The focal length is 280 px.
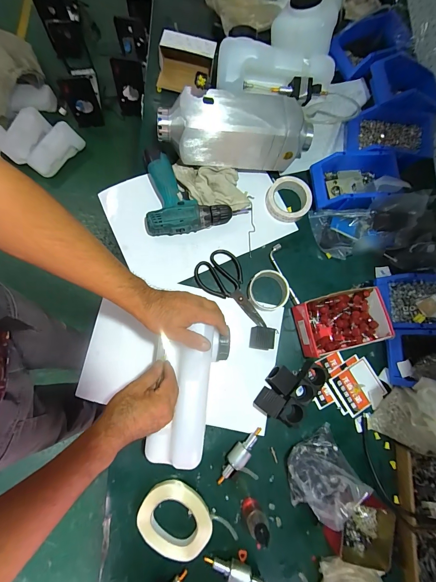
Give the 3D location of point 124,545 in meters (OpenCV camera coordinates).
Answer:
(-0.170, 0.461, 0.511)

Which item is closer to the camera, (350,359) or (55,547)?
(350,359)

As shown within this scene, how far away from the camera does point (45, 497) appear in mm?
316

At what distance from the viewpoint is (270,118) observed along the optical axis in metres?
0.597

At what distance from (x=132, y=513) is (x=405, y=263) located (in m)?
0.781

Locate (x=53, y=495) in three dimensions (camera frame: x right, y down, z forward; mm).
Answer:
(-188, 232, 320)

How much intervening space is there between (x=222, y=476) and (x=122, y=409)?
27.0cm

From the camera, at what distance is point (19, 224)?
292mm

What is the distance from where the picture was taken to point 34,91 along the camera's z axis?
134.8 centimetres

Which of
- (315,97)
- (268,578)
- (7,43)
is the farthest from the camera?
(7,43)

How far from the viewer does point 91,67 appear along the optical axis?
143.2 centimetres

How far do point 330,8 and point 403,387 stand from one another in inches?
32.59

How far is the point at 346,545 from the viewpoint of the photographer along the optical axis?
535mm

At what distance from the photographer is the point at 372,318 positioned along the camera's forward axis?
1.992 ft

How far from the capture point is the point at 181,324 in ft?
1.444

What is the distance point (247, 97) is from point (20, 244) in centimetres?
53.3

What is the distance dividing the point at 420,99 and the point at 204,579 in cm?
109.1

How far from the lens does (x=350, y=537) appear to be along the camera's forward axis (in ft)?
1.758

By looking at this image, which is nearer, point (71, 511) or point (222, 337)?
point (222, 337)

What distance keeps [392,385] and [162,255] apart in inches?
22.16

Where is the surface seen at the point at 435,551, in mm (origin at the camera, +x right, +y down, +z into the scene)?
(416, 498, 538)

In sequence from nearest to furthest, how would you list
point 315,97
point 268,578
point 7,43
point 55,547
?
point 268,578
point 315,97
point 55,547
point 7,43

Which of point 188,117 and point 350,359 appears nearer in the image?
point 188,117
